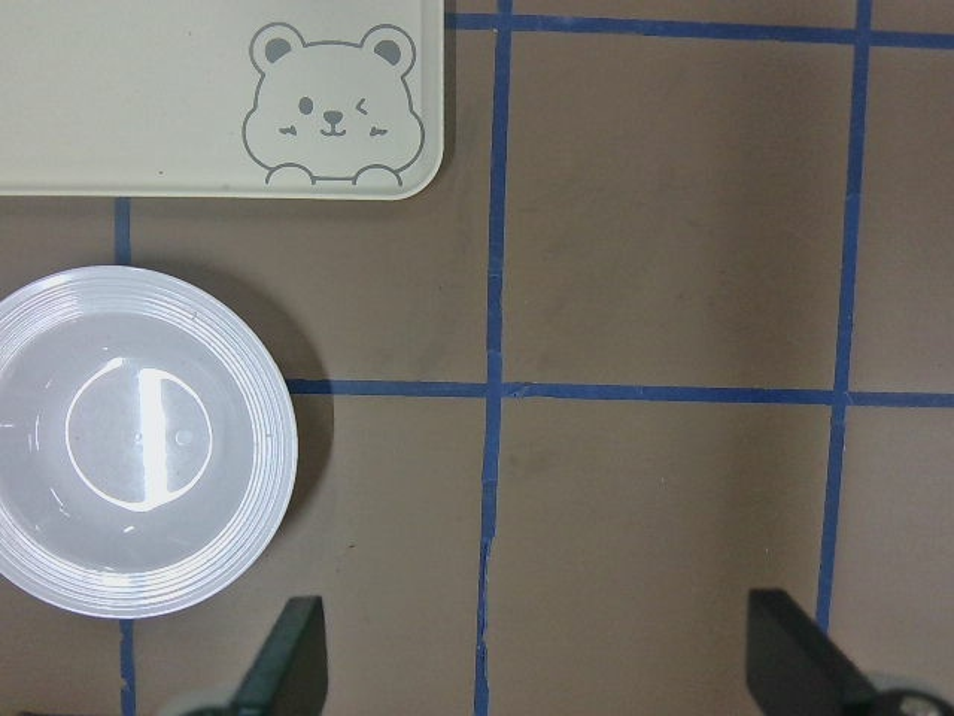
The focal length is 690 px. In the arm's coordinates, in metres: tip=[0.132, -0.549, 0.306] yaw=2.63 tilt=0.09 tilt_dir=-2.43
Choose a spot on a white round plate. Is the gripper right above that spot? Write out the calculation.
White round plate: pixel (151, 439)
Going straight down, the gripper lands at: (485, 433)
Offset right in the picture ≈ -0.222 m
Offset up in the picture ≈ 0.004 m
Picture right, in the arm's axes = (cos(yaw), sin(yaw)) = (cos(2.63), sin(2.63)) = (-0.872, 0.490)
Picture up, in the arm's axes = (-sin(yaw), cos(yaw)) = (-0.490, -0.872)
Move = offset right · picture right + offset up · picture up = -0.222 · (-0.872, 0.490) + 0.004 · (-0.490, -0.872) = (0.192, -0.112) m
Goal = tip + move = (0.132, -0.549) + (0.192, -0.112) = (0.324, -0.661) m
Distance to move = √(0.192² + (-0.112)²) = 0.222 m
Lined up (within 0.02 m)? 0.222 ≥ 0.02, so no
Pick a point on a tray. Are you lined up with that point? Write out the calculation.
Tray: pixel (137, 97)
Going straight down, the gripper lands at: (485, 433)
Offset right in the picture ≈ -0.217 m
Offset up in the picture ≈ 0.223 m
Picture right, in the arm's axes = (cos(yaw), sin(yaw)) = (cos(2.63), sin(2.63)) = (-0.872, 0.490)
Picture up, in the arm's axes = (-sin(yaw), cos(yaw)) = (-0.490, -0.872)
Move = offset right · picture right + offset up · picture up = -0.217 · (-0.872, 0.490) + 0.223 · (-0.490, -0.872) = (0.080, -0.301) m
Goal = tip + move = (0.132, -0.549) + (0.080, -0.301) = (0.212, -0.850) m
Distance to move = √(0.080² + (-0.301)²) = 0.311 m
Lined up (within 0.02 m)? 0.311 ≥ 0.02, so no
